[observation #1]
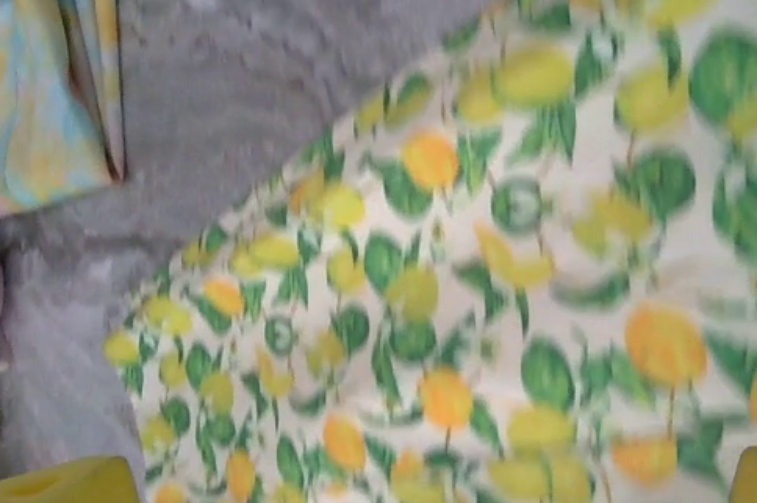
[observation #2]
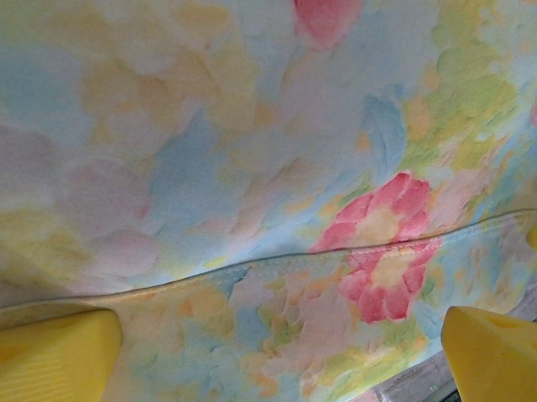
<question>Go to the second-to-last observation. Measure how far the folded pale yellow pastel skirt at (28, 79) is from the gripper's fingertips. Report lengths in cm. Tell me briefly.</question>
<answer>Close to 41.9 centimetres.</answer>
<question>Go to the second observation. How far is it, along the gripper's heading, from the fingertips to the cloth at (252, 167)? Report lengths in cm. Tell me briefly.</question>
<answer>1.2 centimetres ahead.</answer>
